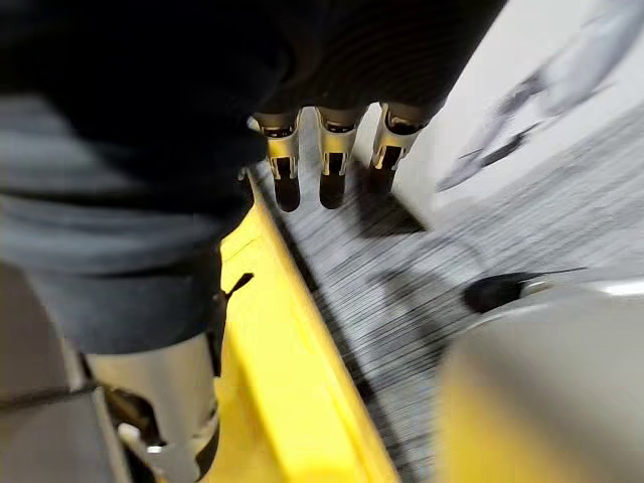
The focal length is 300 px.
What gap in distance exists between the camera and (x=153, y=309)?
0.206 feet

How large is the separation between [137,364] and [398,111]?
0.11 meters

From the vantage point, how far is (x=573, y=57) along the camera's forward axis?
0.24 m

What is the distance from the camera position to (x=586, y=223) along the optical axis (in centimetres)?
44.9

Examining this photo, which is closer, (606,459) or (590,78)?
(606,459)

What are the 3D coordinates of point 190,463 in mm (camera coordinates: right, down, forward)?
(-36, 63, 90)

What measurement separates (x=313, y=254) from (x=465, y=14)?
62.6 centimetres

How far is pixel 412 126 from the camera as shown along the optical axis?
0.12 meters

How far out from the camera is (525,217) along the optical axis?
0.49 metres

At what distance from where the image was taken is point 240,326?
1.645 feet

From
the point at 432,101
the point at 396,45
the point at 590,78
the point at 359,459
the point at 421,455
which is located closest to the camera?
the point at 396,45

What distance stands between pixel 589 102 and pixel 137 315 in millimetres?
477

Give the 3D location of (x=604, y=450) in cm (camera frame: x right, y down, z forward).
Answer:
(10.3, 7.0, 10.3)

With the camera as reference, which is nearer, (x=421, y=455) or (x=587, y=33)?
(x=587, y=33)

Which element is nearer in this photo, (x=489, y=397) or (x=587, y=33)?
(x=489, y=397)

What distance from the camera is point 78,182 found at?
1.77 inches

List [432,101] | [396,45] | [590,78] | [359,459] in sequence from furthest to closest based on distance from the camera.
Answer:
[359,459] → [590,78] → [432,101] → [396,45]

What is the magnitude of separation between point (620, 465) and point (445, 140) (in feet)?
0.84

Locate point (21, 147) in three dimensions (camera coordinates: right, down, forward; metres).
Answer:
(-0.040, -0.014, 0.041)

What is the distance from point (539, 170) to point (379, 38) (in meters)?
0.55

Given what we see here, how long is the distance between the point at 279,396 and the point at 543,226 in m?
0.49

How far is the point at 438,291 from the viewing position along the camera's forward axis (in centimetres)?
54.7

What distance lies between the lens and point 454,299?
0.53m
